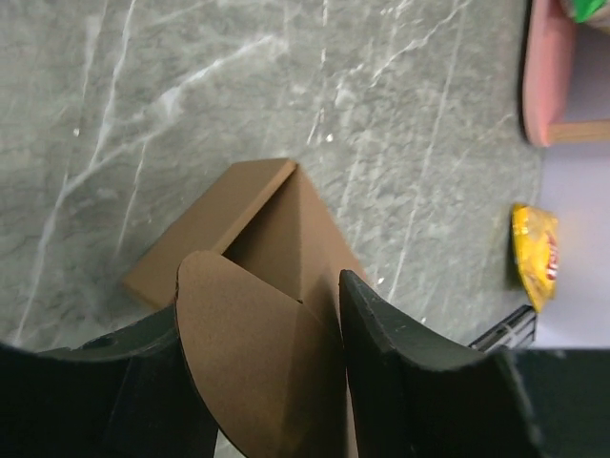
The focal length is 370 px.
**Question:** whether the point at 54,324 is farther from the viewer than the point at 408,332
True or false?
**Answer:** True

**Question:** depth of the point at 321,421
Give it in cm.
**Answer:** 9.6 centimetres

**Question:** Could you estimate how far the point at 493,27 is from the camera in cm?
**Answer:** 45.3 centimetres

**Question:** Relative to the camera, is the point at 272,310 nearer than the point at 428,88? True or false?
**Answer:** True

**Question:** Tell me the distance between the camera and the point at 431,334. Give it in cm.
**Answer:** 8.4 centimetres

